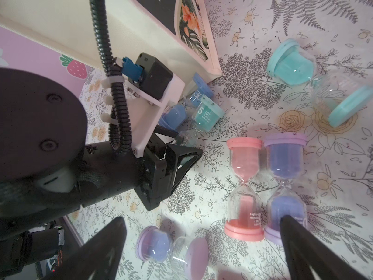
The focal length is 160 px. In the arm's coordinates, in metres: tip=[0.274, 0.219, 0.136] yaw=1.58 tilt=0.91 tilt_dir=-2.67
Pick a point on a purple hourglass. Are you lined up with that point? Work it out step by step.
Purple hourglass: at (284, 181)
Spot straight below the gripper: (245, 211)
Offset right in the picture: about 0.041 m
Offset up in the picture: about 0.031 m
Picture right, in the arm's axes = (cos(yaw), sin(yaw)) = (cos(1.58), sin(1.58)) = (-0.009, 1.000)
Picture up, in the arm's axes = (-sin(yaw), cos(yaw)) = (-1.000, -0.009)
Move = offset right * picture right + offset up * picture up = 0.041 * (-0.009, 1.000) + 0.031 * (-1.000, -0.009) = (-0.031, 0.041) m
Goal = tip + move = (0.274, 0.219) + (-0.031, 0.041) = (0.243, 0.260) m
Distance to move = sqrt((-0.031)^2 + 0.041^2) = 0.051 m
Lined up (within 0.02 m)? 0.051 >= 0.02, so no
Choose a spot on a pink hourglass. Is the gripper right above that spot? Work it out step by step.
Pink hourglass: at (244, 185)
Spot straight below the gripper: (245, 211)
Offset right in the picture: about -0.002 m
Offset up in the picture: about 0.028 m
Picture right, in the arm's axes = (cos(yaw), sin(yaw)) = (cos(1.58), sin(1.58)) = (-0.009, 1.000)
Picture up, in the arm's axes = (-sin(yaw), cos(yaw)) = (-1.000, -0.009)
Move = offset right * picture right + offset up * picture up = -0.002 * (-0.009, 1.000) + 0.028 * (-1.000, -0.009) = (-0.028, -0.002) m
Goal = tip + move = (0.274, 0.219) + (-0.028, -0.002) = (0.246, 0.217) m
Distance to move = sqrt((-0.028)^2 + (-0.002)^2) = 0.028 m
Lined up (within 0.02 m)? 0.028 >= 0.02, so no
